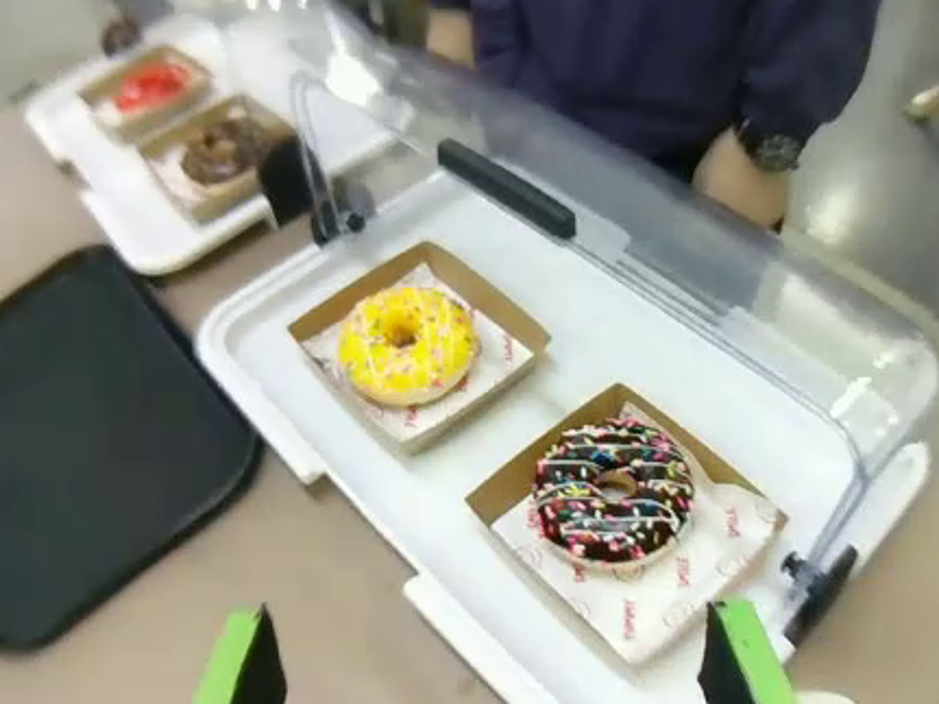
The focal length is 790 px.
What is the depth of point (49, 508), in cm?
48.4
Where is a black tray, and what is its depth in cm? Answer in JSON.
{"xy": [72, 439], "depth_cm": 52.1}
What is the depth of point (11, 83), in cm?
261.4
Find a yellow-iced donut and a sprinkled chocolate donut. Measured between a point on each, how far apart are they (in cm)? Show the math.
Yellow-iced donut: at (406, 347), depth: about 52.4 cm
Sprinkled chocolate donut: at (615, 489), depth: about 47.3 cm
Offset in the image plane: about 16.2 cm
Depth offset = 52.4 - 47.3 = 5.1 cm
Total distance = sqrt(offset in the image plane^2 + depth offset^2) = sqrt(16.2^2 + 5.1^2) = 17.0 cm
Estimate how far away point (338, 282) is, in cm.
60.1
